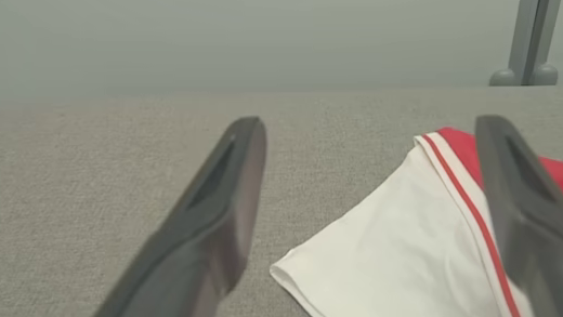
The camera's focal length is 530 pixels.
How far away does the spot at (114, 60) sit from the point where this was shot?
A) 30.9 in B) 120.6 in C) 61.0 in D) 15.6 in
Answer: A) 30.9 in
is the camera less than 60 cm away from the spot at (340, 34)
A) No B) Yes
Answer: A) No
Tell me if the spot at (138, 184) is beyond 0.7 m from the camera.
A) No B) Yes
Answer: A) No
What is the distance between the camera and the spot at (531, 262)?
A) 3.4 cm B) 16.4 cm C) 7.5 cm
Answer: C) 7.5 cm
